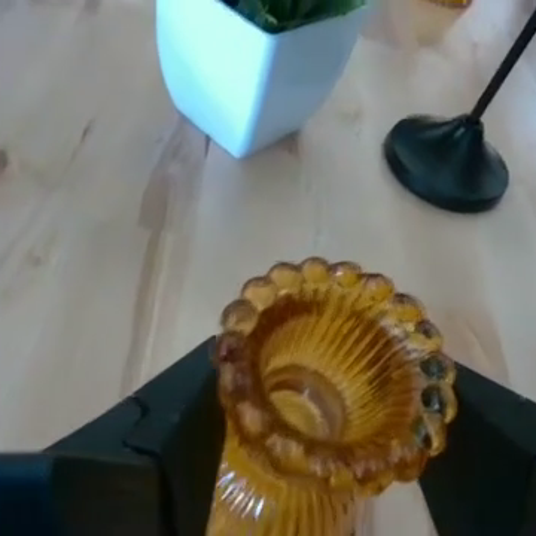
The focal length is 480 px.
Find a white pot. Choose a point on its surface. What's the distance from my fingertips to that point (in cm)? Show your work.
Where the fingertips would meet: pixel (312, 357), depth ~ 11.0 cm
White pot: pixel (252, 79), depth ~ 18.8 cm
Forward = object depth - fingertip depth = 18.8 - 11.0 = 7.8 cm
Right of the fingertips ~ -1.6 cm
Down from the fingertips ~ -9.5 cm
Distance = sqrt(forward**2 + right**2 + down**2) = sqrt(7.8**2 + (-1.6)**2 + (-9.5)**2) = 12.4 cm
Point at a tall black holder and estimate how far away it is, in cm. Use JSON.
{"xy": [444, 161], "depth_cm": 24.1}
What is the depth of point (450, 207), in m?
0.242
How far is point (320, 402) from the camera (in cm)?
9.5
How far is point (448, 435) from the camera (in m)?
0.077
